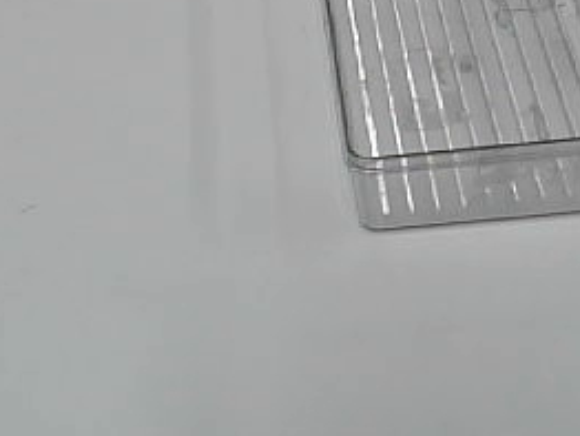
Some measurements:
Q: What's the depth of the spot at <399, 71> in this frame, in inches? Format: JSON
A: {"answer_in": 20.2}
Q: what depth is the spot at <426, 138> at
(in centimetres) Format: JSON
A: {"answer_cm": 48.6}
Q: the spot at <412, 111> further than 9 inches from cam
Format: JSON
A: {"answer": true}
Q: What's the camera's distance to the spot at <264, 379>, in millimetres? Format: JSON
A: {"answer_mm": 413}
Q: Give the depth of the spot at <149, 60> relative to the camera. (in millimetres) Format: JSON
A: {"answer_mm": 528}
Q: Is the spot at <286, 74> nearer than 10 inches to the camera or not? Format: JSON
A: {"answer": false}
